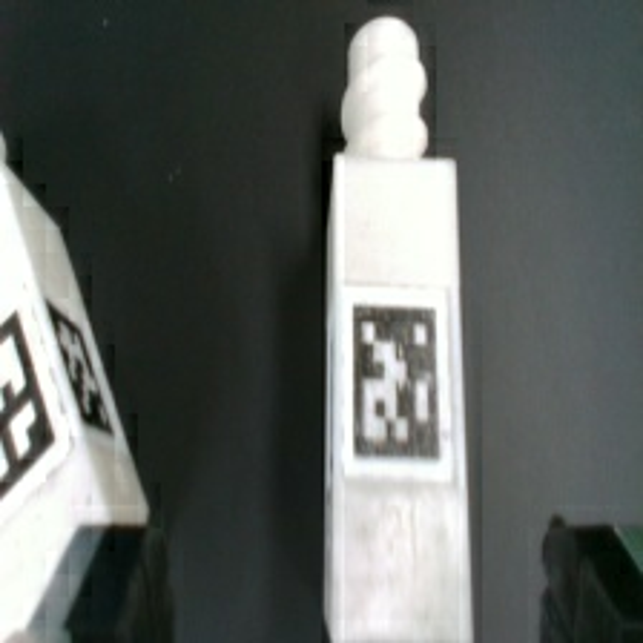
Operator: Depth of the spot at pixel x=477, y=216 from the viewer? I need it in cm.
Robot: I'd say 14.3cm.
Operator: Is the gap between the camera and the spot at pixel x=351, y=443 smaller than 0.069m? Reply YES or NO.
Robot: NO
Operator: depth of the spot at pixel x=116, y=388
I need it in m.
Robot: 0.129m, roughly.
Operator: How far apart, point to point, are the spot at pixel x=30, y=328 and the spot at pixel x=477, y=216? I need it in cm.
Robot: Roughly 12.2cm in a straight line.
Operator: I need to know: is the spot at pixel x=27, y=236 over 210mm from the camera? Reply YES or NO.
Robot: NO
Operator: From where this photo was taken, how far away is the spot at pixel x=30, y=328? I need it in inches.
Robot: Approximately 3.9in.
